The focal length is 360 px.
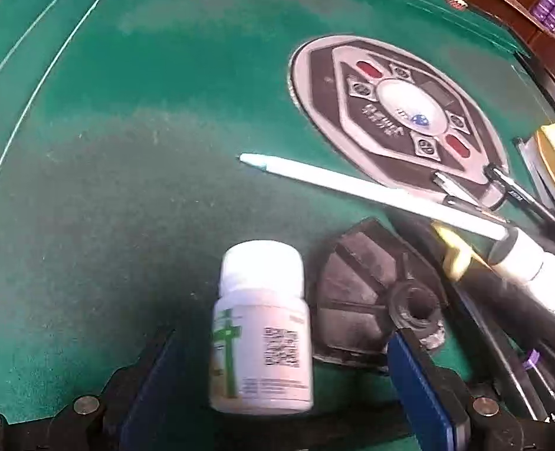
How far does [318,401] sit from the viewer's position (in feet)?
0.430

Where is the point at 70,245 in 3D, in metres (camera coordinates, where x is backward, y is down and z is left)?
(-0.137, 0.008, 0.089)

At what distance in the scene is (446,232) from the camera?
0.588 ft

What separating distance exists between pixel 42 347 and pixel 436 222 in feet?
0.646

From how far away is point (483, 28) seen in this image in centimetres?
48.4

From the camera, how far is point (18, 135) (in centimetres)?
15.7

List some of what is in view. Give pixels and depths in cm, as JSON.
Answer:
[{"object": "thin white pen", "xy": [365, 188], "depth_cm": 18.9}, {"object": "threaded hub", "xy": [398, 309], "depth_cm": 13.9}, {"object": "round grey patterned mat", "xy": [399, 115], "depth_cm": 24.2}, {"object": "green felt table", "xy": [65, 195], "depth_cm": 14.8}, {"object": "black marker", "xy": [319, 436], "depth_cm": 12.0}]

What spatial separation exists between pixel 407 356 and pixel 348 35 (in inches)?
11.54

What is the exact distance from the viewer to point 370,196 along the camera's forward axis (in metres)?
0.188

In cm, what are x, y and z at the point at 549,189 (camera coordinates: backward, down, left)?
(-24.8, -3.3, -23.5)

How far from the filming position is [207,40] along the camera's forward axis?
23.5cm

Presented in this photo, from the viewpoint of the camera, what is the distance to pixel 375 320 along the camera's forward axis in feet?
0.460

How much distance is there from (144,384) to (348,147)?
173mm

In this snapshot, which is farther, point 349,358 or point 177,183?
point 177,183

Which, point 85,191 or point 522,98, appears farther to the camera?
point 522,98

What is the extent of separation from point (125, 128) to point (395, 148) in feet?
0.533

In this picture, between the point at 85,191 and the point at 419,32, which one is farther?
the point at 419,32

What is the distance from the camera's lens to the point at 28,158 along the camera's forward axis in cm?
15.2
